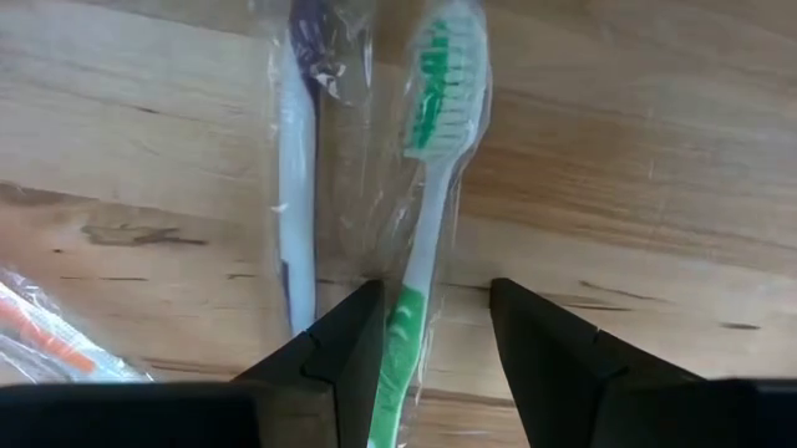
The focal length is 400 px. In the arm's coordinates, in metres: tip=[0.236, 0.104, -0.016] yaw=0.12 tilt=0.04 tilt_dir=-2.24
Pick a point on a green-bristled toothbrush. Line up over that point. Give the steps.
Green-bristled toothbrush: pixel (424, 237)
Where the gripper would land: (445, 291)
Offset right in the picture: about -0.006 m
Offset up in the picture: about 0.018 m
Picture right, in the arm's axes = (cos(yaw), sin(yaw)) = (cos(0.12), sin(0.12)) = (0.993, 0.120)
Picture up, in the arm's axes = (-sin(yaw), cos(yaw)) = (-0.120, 0.993)
Move = offset right * picture right + offset up * picture up = -0.006 * (0.993, 0.120) + 0.018 * (-0.120, 0.993) = (-0.008, 0.017) m
Target = tip + move = (0.236, 0.104) + (-0.008, 0.017) = (0.228, 0.121) m
Distance to move = sqrt((-0.008)^2 + 0.017^2) = 0.019 m
Lined up before moving (within 0.02 m)? 0.019 < 0.02, so yes
